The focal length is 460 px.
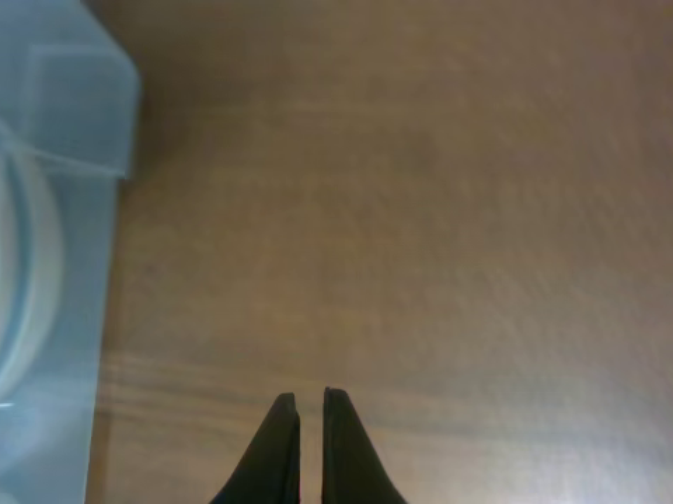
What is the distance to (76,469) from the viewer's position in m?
0.25

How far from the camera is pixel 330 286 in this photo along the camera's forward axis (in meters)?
0.24

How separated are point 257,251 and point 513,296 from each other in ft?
0.44

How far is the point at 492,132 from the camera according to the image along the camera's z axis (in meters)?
0.24

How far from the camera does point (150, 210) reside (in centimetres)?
25.5

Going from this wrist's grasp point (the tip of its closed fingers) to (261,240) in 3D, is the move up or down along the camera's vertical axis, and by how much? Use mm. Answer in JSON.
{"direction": "up", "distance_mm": 41}

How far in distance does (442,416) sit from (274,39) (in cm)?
22.3

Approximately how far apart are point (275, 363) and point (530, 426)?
132 millimetres

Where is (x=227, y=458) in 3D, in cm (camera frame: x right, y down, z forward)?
(-6.0, 11.3, 24.4)

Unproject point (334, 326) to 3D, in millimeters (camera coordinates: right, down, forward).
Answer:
(-2, 40, 243)

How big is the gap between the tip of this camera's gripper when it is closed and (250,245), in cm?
16.4

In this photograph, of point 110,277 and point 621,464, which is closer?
point 621,464

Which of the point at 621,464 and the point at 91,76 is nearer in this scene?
the point at 621,464

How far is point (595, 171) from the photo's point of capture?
23.5cm

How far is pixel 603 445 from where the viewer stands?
0.23 metres

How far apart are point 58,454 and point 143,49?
24.4 centimetres

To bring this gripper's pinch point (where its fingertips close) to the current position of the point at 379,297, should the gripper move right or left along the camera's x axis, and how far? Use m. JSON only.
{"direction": "right", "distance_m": 0.030}

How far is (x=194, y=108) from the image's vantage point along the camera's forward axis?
0.839 ft

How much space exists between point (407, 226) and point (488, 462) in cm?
12.5

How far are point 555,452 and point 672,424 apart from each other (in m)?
0.05

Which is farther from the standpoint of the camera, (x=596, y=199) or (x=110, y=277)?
(x=110, y=277)

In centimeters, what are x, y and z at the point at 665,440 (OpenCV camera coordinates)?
(15.5, 8.9, 22.7)

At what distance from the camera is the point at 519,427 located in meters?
0.23

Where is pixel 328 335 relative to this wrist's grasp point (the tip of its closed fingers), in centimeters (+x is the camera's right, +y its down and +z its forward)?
(0.3, 1.0, 14.8)

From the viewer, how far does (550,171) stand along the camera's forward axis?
0.24 meters
